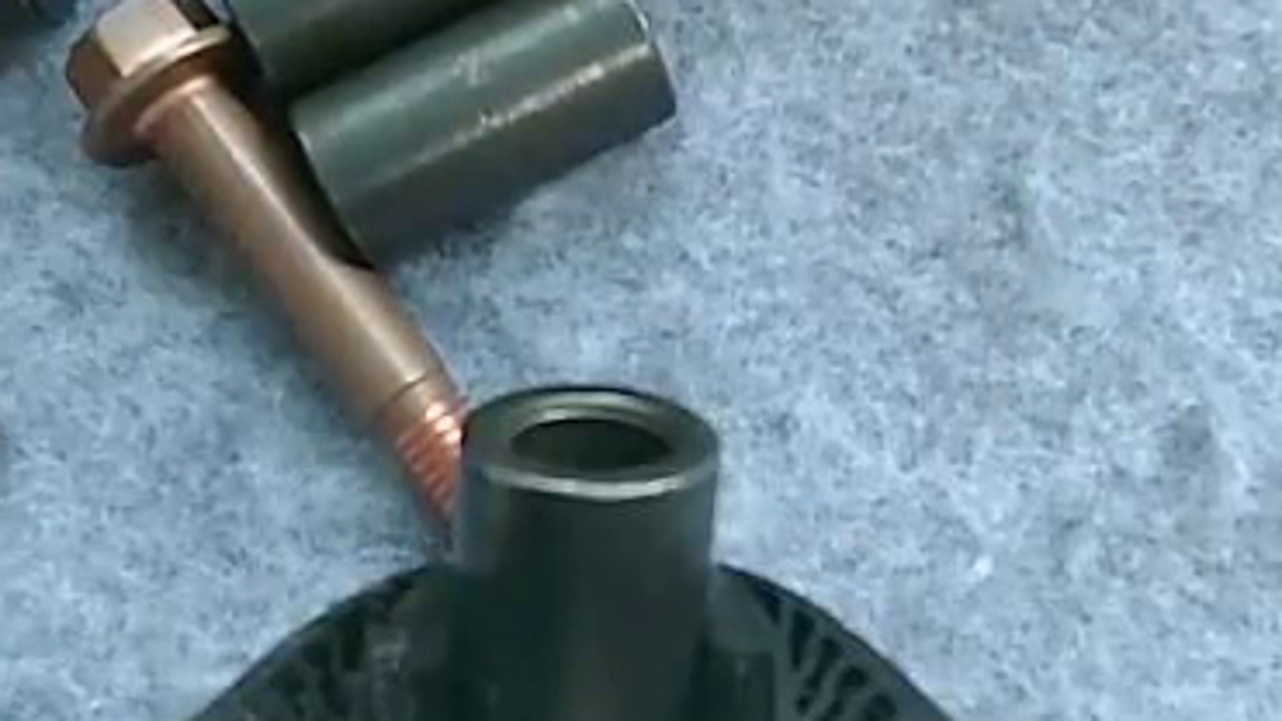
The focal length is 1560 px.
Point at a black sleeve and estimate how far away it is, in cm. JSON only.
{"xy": [580, 514], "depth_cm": 10.7}
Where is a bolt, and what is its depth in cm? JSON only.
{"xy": [268, 206], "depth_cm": 14.8}
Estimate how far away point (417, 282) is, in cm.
15.8
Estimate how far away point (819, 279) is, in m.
0.16
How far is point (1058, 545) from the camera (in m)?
0.16
